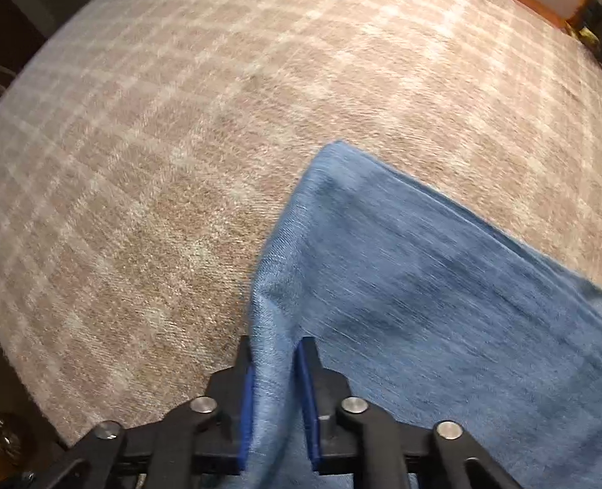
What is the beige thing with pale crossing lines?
It is a checked fabric surface, though it isn't clear what piece of furniture it covers.
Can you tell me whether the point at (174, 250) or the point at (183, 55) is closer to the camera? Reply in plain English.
Measured from the camera, the closer of the point at (174, 250) and the point at (183, 55) is the point at (174, 250).
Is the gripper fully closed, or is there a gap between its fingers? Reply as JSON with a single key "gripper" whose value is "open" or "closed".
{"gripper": "open"}
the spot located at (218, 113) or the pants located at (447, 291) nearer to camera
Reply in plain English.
Between the spot located at (218, 113) and the pants located at (447, 291), the one more in the foreground is the pants.
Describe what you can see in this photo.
A piece of blue cloth lies on a beige surface with a pale checked pattern. A black gripper with blue on its fingertips reaches in from the bottom, with part of the cloth bunched up between its fingers. Darker areas show at the left edge and in the top left corner.
